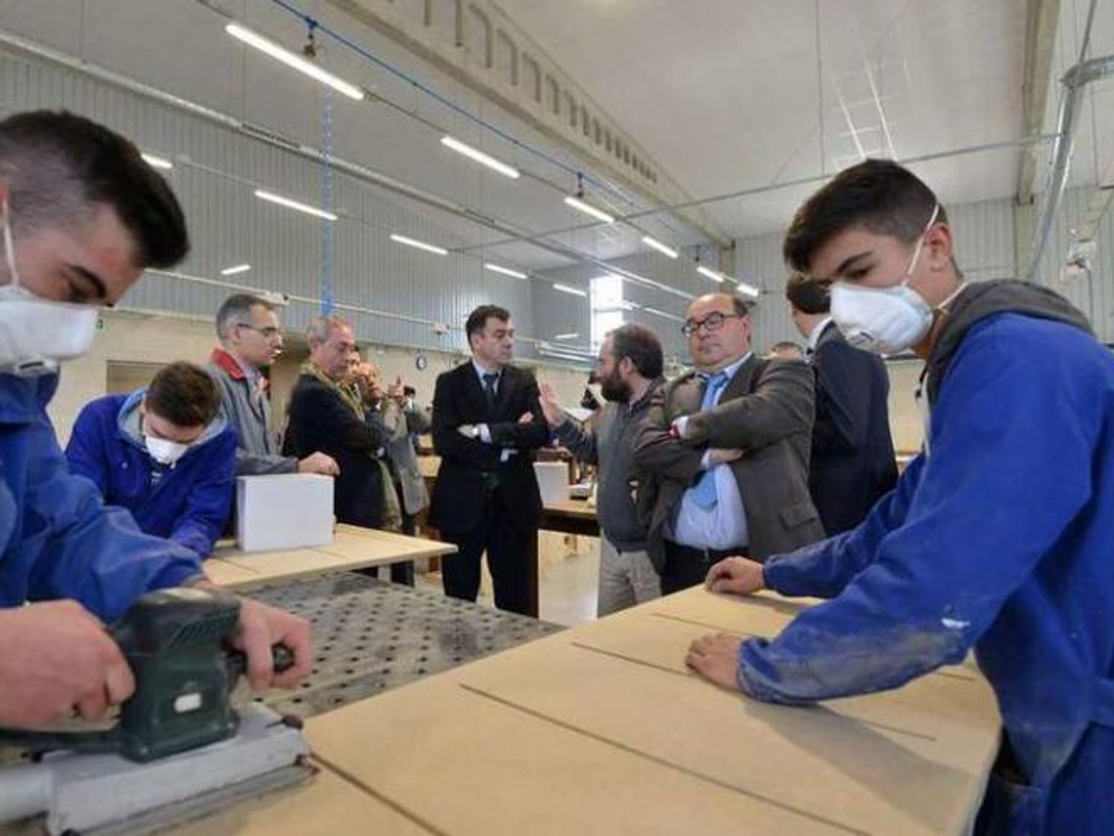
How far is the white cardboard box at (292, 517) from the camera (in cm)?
210.5
